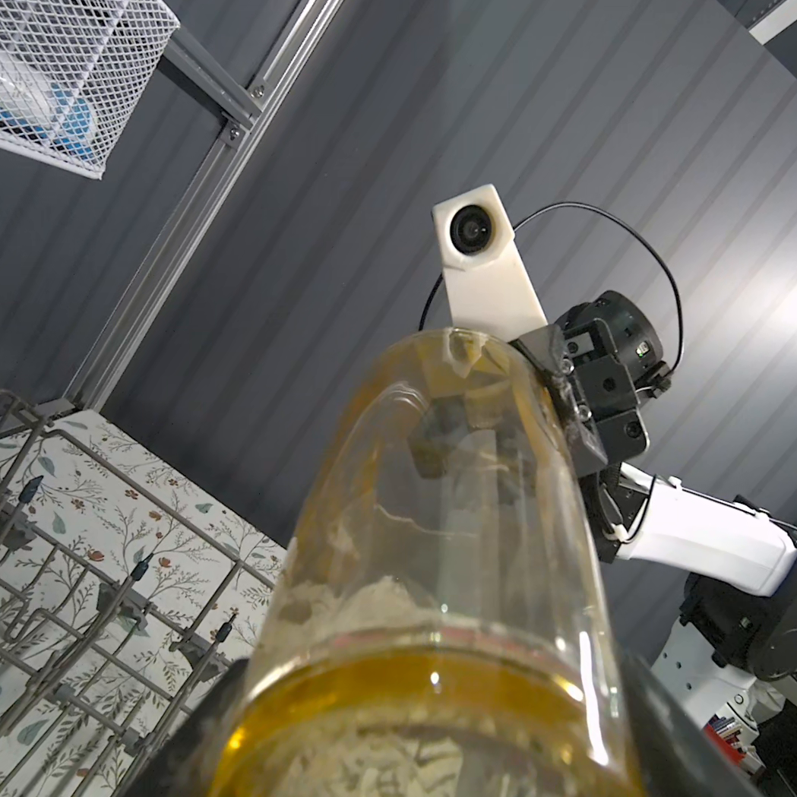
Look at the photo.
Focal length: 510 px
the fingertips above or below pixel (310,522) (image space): Below.
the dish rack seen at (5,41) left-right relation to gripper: Left.
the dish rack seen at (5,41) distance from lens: 23.9 cm.
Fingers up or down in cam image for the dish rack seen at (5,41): Up.
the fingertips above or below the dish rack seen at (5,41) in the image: Below.
